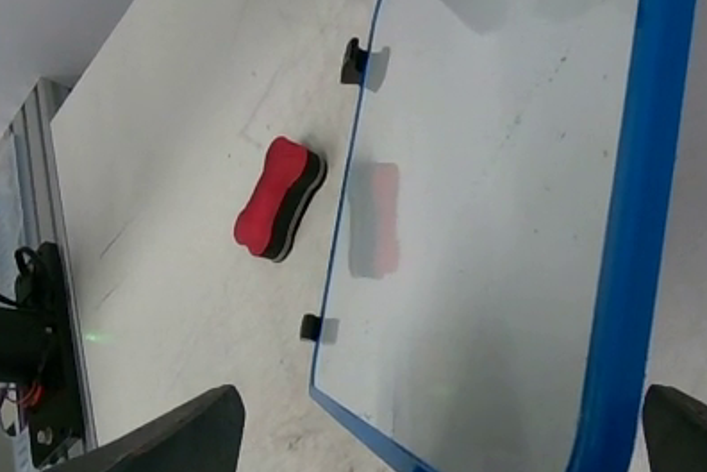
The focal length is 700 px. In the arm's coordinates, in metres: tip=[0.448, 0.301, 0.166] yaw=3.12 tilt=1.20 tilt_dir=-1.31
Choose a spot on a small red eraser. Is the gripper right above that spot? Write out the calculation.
Small red eraser: at (268, 224)
Where the gripper would land: (677, 441)
Offset right in the image ~ -0.229 m
Offset up in the image ~ 0.138 m
Image right, in the arm's axes = (cos(yaw), sin(yaw)) = (cos(3.12), sin(3.12)) = (-1.000, 0.022)
Image up, in the arm's axes = (-sin(yaw), cos(yaw)) = (-0.022, -1.000)
Move = offset right * image right + offset up * image up = -0.229 * (-1.000, 0.022) + 0.138 * (-0.022, -1.000) = (0.226, -0.143) m
New position = tip + move = (0.448, 0.301) + (0.226, -0.143) = (0.674, 0.158) m
Distance to move = sqrt(0.226**2 + (-0.143)**2) = 0.267 m
Lined up (within 0.02 m)? 0.267 >= 0.02, so no
